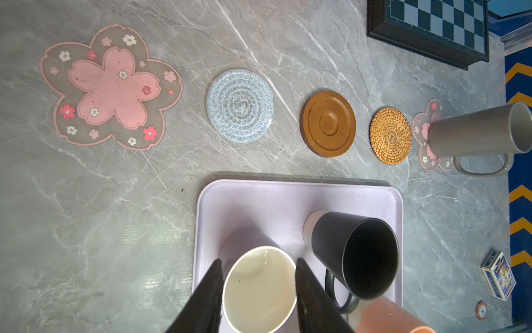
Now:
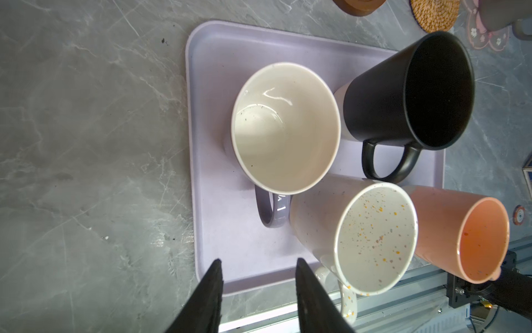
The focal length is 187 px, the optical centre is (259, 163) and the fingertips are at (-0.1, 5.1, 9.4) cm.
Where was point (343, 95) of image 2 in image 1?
[313, 225]
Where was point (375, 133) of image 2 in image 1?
[331, 272]
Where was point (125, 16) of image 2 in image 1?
[158, 176]
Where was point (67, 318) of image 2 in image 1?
out of view
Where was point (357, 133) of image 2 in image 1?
[321, 260]
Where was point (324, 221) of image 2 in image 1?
out of view
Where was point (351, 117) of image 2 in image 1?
[316, 248]
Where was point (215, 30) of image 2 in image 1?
[220, 184]
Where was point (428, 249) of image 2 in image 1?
out of view
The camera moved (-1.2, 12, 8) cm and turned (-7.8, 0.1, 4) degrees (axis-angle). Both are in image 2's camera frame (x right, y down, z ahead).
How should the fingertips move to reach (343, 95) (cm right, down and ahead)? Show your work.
In image 1: (313, 225)
Lens distortion: small, but non-square pixels can throw off triangulation
Estimated depth ≈ 21.6 cm
Right of the camera ≈ 9.8 cm
Down from the camera ≈ -7.4 cm
From the fingertips = (right, down, depth) - fingertips = (9.8, -7.4, 21.6) - (-0.1, 5.1, 9.4) = (9.9, -12.5, 12.2) cm
Between the fingers? no
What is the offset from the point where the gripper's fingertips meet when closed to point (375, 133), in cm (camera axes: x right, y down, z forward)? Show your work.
In image 1: (331, 272)
Lens distortion: small, but non-square pixels can throw off triangulation
Estimated depth ≈ 18.4 cm
Right of the camera ≈ 11.5 cm
Down from the camera ≈ -2.8 cm
From the fingertips = (right, down, depth) - fingertips = (11.5, -2.8, 18.4) - (-0.1, 5.1, 9.4) = (11.6, -7.9, 9.0) cm
Between the fingers? no
